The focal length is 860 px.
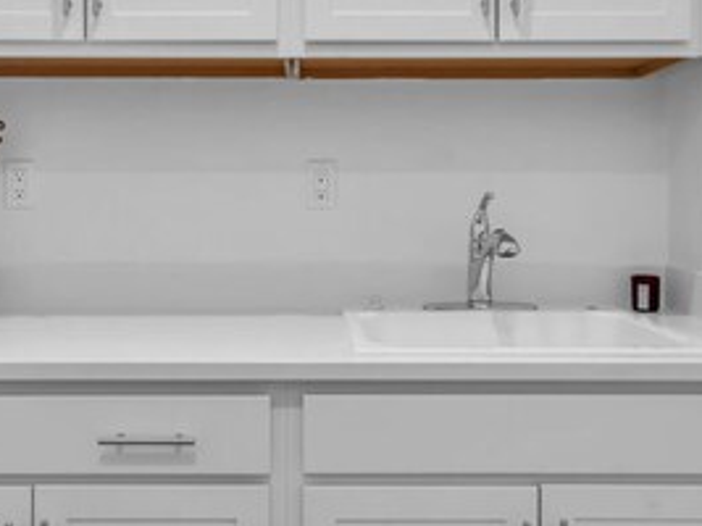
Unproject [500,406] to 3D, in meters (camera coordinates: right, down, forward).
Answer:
(0.24, 0.23, 1.45)

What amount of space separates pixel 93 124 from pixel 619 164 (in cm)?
124

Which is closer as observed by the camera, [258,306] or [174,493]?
[174,493]

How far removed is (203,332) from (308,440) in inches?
15.2

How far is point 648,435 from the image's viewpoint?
57.9 inches

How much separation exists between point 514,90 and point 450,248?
1.32 ft

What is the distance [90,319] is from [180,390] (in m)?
0.57

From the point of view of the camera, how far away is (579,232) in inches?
82.5

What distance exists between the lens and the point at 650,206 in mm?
2103

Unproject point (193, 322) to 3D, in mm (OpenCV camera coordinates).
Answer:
(-345, 127, 1865)

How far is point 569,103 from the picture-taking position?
81.5 inches

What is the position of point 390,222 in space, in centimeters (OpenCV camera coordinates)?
(9, -10, 206)

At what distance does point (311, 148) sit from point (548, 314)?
656 millimetres

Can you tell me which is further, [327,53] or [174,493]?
[327,53]

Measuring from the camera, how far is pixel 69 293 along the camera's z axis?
78.4 inches

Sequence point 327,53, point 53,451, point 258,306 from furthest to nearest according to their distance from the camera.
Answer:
1. point 258,306
2. point 327,53
3. point 53,451

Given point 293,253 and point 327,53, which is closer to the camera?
point 327,53

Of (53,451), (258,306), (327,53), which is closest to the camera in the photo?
(53,451)

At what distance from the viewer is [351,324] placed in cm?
176

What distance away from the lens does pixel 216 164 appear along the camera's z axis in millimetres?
2009

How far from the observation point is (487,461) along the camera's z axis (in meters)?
1.45

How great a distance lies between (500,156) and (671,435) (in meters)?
0.81

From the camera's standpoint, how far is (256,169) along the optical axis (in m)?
2.02
